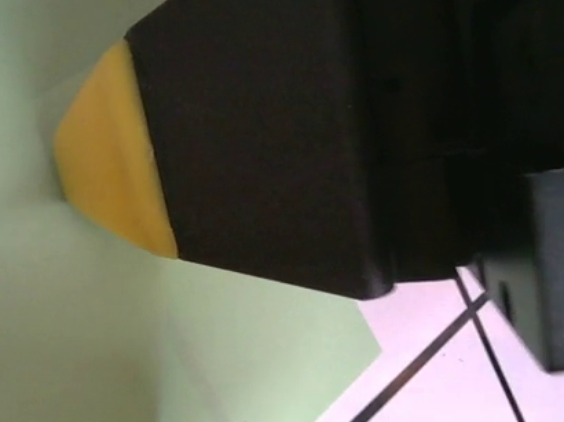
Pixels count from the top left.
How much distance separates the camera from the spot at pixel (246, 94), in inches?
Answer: 3.2 inches.
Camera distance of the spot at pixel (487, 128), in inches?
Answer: 3.0 inches.
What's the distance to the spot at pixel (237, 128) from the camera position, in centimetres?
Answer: 8.2 centimetres.
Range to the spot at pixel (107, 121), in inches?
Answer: 3.5 inches.
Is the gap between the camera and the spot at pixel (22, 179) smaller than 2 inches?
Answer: No.
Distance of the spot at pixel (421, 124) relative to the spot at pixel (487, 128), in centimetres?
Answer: 1.0 centimetres.
